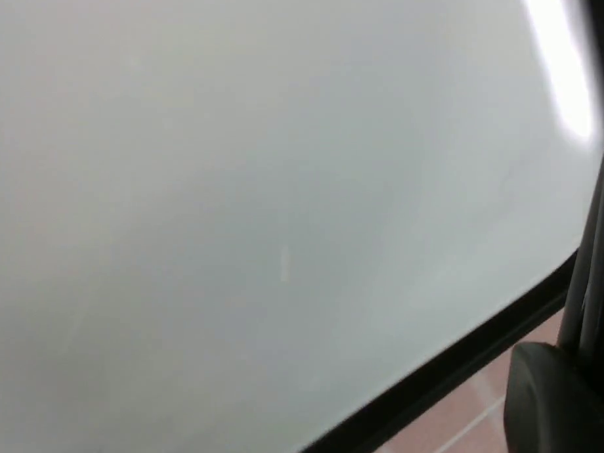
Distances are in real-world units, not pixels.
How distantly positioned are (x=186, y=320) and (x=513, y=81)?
13.5 cm

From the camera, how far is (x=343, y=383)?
217 mm

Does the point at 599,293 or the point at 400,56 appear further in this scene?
the point at 400,56

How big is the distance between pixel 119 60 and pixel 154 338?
8.6cm

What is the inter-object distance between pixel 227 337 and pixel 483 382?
4.24 inches

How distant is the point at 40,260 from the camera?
181 millimetres

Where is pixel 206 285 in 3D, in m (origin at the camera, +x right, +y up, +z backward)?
(-0.031, -0.019, -0.196)

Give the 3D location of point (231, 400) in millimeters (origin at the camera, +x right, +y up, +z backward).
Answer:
(-24, -61, -208)

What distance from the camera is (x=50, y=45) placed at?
0.164 metres

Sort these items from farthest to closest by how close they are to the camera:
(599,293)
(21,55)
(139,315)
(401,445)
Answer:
(401,445), (139,315), (21,55), (599,293)

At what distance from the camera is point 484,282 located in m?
0.217

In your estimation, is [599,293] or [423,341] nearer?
[599,293]

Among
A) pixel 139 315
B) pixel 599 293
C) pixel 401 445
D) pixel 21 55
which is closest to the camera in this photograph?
pixel 599 293

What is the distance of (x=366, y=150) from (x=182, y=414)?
0.109 meters

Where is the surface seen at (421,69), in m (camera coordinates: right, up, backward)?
(0.038, 0.051, -0.190)

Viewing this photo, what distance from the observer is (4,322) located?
0.183 meters

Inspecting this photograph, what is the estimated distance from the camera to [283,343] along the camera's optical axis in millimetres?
208

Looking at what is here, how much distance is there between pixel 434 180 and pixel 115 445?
139 millimetres

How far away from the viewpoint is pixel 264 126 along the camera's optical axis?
0.185 m

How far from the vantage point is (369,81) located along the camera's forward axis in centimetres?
18.7

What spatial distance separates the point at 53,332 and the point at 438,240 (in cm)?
13.0

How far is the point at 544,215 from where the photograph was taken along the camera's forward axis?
21.3 cm

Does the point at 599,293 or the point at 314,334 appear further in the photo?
the point at 314,334
